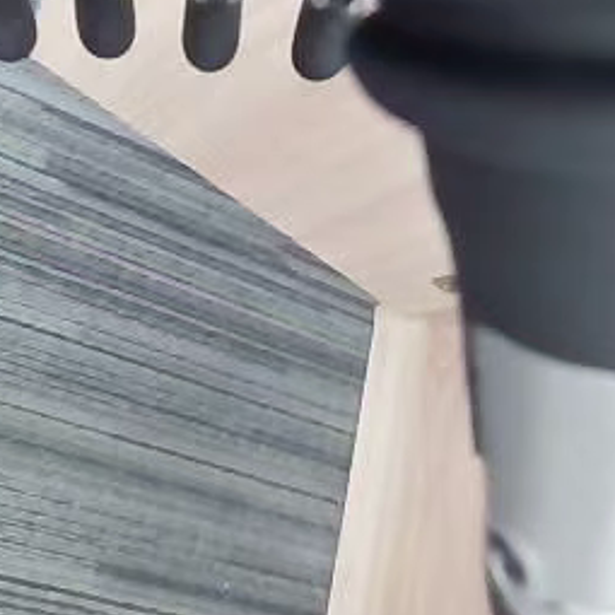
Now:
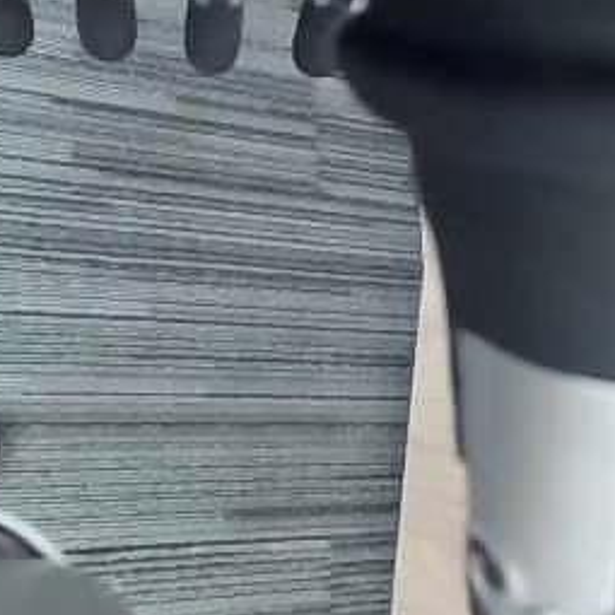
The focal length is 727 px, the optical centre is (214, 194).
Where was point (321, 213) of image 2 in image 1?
[278, 285]
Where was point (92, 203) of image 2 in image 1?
[52, 214]
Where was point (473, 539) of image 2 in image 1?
on the gripper
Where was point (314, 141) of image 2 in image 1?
hidden
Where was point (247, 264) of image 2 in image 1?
[188, 314]
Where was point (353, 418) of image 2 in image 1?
[256, 501]
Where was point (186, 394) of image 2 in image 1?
[91, 428]
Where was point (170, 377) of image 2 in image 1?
[78, 406]
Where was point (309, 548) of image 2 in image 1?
out of view
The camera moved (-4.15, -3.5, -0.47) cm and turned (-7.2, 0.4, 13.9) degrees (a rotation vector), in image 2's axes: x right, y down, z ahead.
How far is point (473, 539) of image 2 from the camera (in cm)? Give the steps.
Match in image 1: it moves with the camera, so can't triangulate
Estimated depth ≈ 5.5 cm
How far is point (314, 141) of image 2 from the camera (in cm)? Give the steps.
Match in image 1: hidden, so can't triangulate
Estimated depth ≈ 72.2 cm
